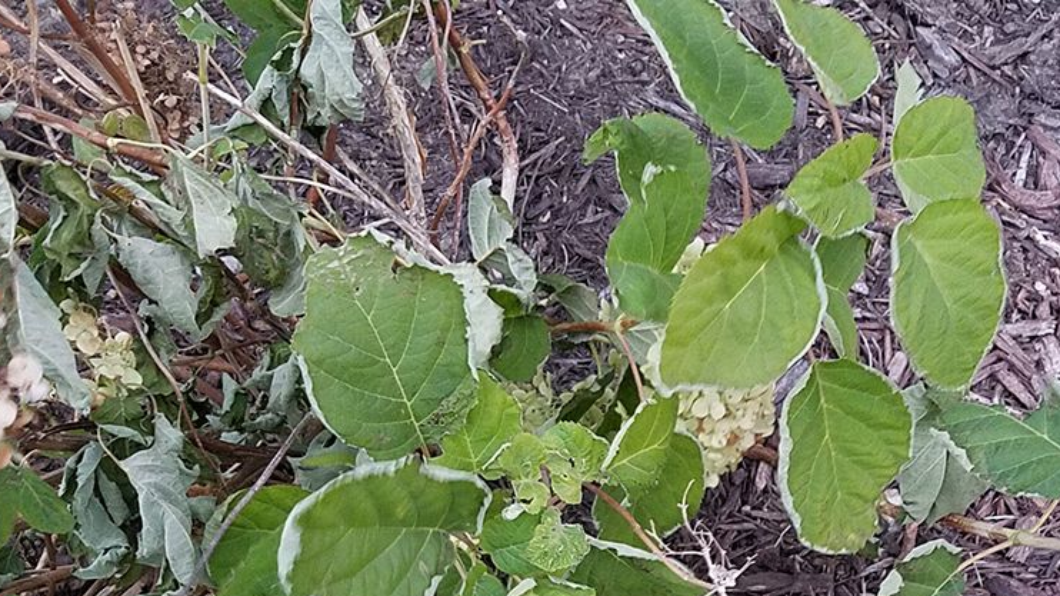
Prompt: The green stem at (1037, 539) or the brown branch at (95, 137), farther from camera?
Response: The green stem

